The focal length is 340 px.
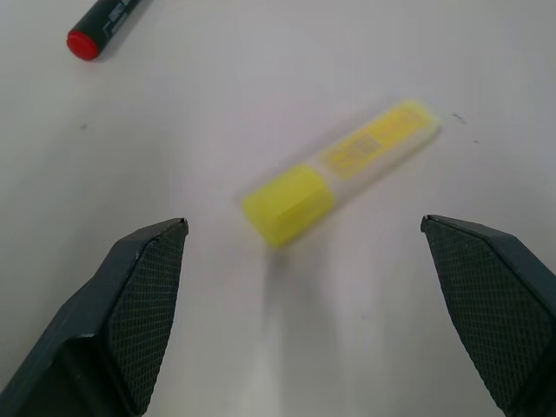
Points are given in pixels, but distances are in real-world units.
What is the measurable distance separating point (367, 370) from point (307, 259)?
0.047 metres

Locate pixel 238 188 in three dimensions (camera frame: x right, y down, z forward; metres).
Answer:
(-0.016, -0.009, 0.161)

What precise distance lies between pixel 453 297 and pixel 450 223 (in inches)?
0.74

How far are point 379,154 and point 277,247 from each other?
68mm

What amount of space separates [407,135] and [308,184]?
6.0cm

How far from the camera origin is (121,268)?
0.066 meters

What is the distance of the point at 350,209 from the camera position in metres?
0.153

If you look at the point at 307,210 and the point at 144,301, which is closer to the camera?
the point at 144,301

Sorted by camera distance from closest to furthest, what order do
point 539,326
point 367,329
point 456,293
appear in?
point 539,326 → point 456,293 → point 367,329

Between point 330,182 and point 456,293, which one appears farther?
point 330,182

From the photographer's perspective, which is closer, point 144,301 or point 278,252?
point 144,301

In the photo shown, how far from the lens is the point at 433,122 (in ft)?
0.610

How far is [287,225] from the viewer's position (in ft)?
0.472

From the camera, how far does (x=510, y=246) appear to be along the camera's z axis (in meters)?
0.072

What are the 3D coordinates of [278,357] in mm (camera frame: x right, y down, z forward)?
(2, 53, 121)

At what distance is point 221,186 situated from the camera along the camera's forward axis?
0.162 m

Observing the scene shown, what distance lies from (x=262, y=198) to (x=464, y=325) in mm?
93

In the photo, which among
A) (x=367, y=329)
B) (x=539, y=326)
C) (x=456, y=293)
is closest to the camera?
(x=539, y=326)

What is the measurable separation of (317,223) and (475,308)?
0.080 metres

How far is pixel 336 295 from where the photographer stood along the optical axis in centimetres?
13.4

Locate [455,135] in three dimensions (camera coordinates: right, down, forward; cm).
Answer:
(9.7, -3.9, 18.1)

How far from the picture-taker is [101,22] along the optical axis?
0.675 ft

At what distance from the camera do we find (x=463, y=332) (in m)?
0.082
